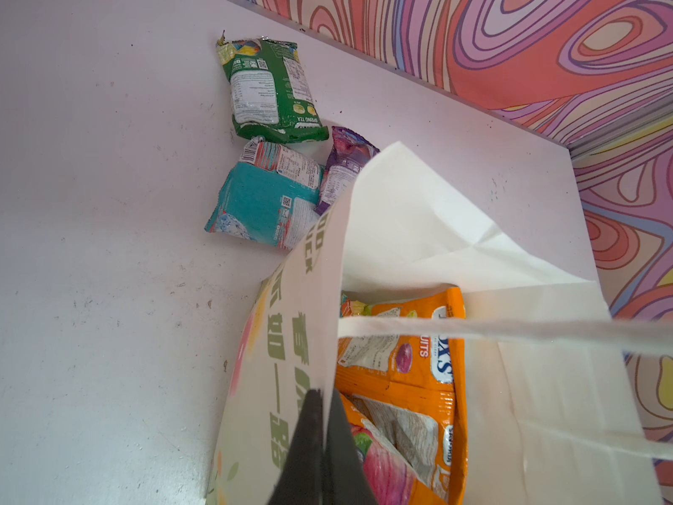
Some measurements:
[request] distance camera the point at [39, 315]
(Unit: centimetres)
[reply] 23.4 cm.
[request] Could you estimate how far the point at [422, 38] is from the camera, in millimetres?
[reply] 512 mm.
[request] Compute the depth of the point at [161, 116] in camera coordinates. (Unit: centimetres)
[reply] 31.9 cm.
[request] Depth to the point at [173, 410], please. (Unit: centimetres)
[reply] 26.6 cm.
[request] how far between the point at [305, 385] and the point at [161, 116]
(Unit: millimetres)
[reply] 357 mm.
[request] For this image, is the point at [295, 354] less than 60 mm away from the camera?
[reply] No.
